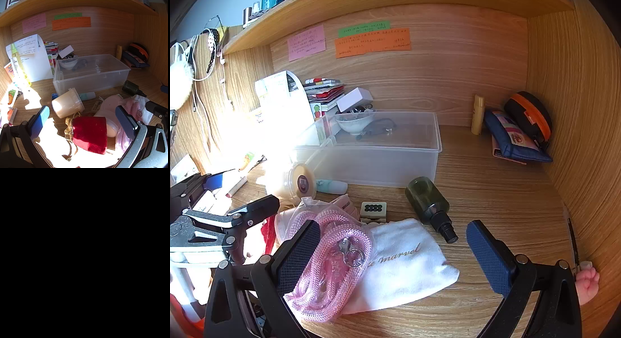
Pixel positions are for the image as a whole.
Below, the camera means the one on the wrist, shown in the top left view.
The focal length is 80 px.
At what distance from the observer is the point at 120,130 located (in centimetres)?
11.7

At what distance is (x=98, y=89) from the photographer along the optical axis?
267mm

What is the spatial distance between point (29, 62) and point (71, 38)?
0.247 metres

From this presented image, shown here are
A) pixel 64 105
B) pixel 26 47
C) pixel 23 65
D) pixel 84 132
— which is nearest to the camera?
pixel 84 132

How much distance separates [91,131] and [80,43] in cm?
41.7

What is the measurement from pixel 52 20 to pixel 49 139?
486 millimetres

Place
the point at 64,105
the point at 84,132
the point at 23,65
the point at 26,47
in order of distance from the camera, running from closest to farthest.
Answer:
1. the point at 84,132
2. the point at 64,105
3. the point at 26,47
4. the point at 23,65

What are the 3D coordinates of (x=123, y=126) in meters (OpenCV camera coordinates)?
(0.048, 0.051, 0.076)

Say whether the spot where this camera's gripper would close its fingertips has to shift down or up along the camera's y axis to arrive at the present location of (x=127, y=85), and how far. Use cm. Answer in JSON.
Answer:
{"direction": "up", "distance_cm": 3.1}

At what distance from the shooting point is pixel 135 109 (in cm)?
13.0

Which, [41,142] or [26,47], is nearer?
[41,142]

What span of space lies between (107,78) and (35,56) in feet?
0.953

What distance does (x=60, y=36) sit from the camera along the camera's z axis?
1.163 ft

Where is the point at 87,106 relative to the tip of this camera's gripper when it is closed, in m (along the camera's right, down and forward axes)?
(0.012, 0.031, 0.092)

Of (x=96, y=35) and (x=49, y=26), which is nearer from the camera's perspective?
(x=49, y=26)

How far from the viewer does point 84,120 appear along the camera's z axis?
0.444 ft

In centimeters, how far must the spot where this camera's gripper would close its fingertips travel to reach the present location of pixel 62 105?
6.0

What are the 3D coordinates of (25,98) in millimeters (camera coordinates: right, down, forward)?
(-232, 59, 249)

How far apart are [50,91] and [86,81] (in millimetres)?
149

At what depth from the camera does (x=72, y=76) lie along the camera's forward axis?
1.123 feet

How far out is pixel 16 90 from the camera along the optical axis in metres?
0.256

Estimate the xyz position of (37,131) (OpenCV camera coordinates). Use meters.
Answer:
(-0.050, 0.052, 0.063)

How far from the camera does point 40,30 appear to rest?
0.991 feet

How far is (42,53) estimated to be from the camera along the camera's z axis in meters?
0.265

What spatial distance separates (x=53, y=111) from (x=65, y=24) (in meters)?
0.403

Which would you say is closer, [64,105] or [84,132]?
[84,132]

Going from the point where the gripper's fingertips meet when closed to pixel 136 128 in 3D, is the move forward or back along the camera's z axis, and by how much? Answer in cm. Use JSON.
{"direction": "back", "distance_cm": 7.4}
